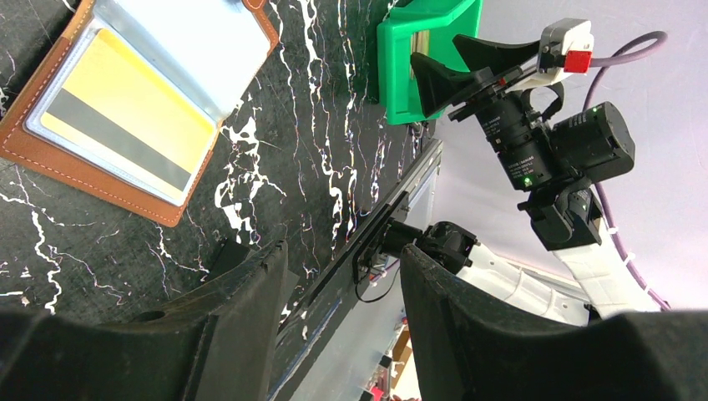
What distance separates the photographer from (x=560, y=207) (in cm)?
39.3

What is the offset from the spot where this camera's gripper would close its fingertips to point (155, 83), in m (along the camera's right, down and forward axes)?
(-0.102, -0.083, 0.045)

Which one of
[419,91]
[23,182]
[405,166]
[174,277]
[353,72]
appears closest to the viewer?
[23,182]

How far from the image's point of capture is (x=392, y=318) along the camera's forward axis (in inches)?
36.19

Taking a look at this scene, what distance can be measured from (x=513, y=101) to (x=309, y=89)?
0.724 ft

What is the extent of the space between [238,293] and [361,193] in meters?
0.429

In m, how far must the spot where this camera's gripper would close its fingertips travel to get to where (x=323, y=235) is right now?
0.302

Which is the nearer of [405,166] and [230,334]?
[230,334]

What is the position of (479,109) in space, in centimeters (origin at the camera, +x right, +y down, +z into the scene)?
(14.8, -10.5, 40.2)

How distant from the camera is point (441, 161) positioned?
0.846 meters

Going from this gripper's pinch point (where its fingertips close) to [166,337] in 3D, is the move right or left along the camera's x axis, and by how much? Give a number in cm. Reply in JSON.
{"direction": "left", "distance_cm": 2.4}

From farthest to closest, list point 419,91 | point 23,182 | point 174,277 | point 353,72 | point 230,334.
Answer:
point 419,91, point 353,72, point 174,277, point 23,182, point 230,334

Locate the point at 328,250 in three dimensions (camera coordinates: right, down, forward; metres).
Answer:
(-0.025, 0.061, 0.476)

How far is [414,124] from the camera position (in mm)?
618

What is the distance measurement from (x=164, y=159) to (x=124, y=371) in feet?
0.616

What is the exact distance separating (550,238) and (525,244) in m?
0.490

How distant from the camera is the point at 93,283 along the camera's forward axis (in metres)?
0.209

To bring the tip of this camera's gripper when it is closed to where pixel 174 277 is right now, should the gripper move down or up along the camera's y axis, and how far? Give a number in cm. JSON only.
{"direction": "down", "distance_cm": 3.6}

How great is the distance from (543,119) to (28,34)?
43.5 centimetres

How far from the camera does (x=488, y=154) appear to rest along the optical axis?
0.768 meters

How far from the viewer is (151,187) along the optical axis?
20.9 cm

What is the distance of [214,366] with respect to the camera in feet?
0.229

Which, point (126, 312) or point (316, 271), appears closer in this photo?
point (126, 312)

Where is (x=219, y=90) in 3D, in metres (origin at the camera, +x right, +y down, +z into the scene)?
(-0.083, -0.073, 0.232)

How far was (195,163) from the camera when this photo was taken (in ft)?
0.763

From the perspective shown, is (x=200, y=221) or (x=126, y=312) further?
(x=200, y=221)

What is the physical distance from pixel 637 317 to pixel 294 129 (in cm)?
32.2
